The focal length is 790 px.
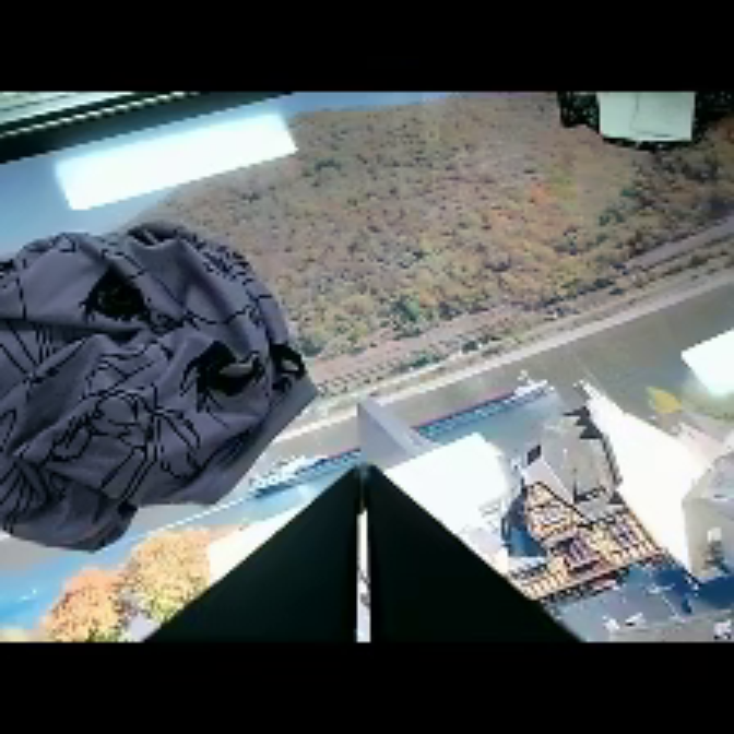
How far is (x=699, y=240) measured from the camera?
2.797 ft

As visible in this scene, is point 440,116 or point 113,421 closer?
point 113,421

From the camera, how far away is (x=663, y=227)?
0.86m

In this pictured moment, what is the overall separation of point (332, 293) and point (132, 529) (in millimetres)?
298

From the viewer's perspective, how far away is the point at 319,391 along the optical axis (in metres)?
0.71

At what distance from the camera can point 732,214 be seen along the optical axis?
0.88 metres

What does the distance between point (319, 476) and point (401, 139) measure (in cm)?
44.7

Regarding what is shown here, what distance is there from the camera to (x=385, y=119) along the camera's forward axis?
36.50 inches

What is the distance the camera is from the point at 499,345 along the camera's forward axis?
0.75m

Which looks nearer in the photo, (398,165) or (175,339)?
(175,339)

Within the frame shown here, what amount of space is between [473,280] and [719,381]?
252mm

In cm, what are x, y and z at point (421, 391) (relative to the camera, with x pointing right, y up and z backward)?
(7.1, -1.1, -71.5)

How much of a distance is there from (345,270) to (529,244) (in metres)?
0.20

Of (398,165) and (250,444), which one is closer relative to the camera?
(250,444)

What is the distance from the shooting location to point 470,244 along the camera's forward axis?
0.82 metres

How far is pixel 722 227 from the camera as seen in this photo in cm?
86.6

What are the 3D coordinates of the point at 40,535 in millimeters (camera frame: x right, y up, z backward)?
(-232, -121, -604)

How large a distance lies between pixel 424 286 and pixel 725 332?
0.30m

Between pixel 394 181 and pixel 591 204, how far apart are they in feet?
0.72

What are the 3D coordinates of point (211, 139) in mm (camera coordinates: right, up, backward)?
(-147, 270, -885)

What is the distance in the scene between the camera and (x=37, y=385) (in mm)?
578
